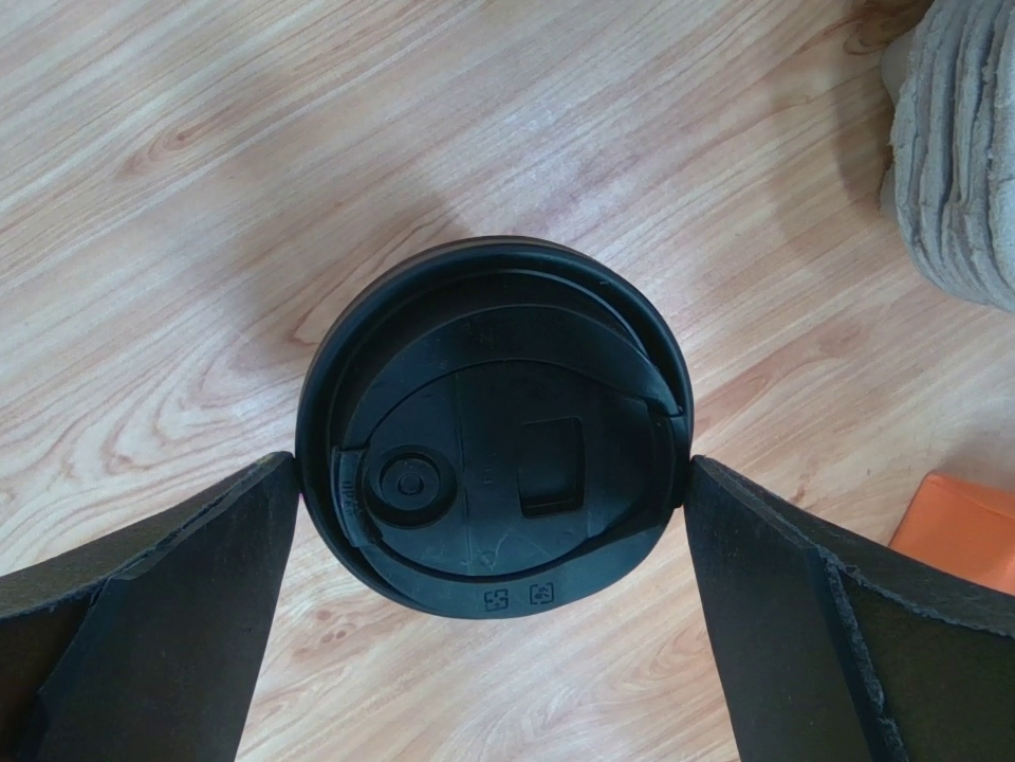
How much distance separates the camera from the black lid at (496, 414)? (Unit: centimeters) Number only.
13.1
width of the black lid at (496, 414)? (Unit: centimeters) Number only.
8.0
